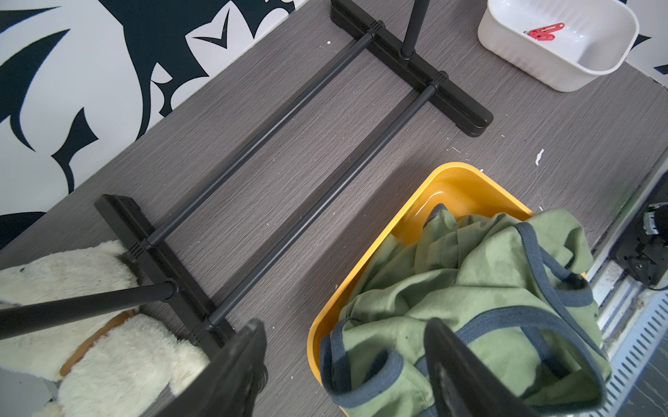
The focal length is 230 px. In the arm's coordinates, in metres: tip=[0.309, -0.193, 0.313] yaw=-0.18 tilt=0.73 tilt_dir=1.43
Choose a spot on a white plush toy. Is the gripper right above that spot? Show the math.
White plush toy: pixel (117, 357)
Spot straight below the gripper: (346, 288)
Error right in the image ≈ -0.287 m
Error up in the image ≈ -0.076 m
Image right, in the arm's axes = (cos(yaw), sin(yaw)) = (cos(-0.18), sin(-0.18)) = (0.984, -0.179)
Image up, in the arm's axes = (-sin(yaw), cos(yaw)) = (0.179, 0.984)
Move = error right × image right + error up × image up = -0.287 × (0.984, -0.179) + (-0.076) × (0.179, 0.984) = (-0.296, -0.023) m
Target = tip + move = (0.309, -0.193) + (-0.296, -0.023) = (0.013, -0.216) m
Distance to move = √((-0.296)² + (-0.023)²) = 0.297 m
Lined up (within 0.02 m)? 0.297 ≥ 0.02, so no
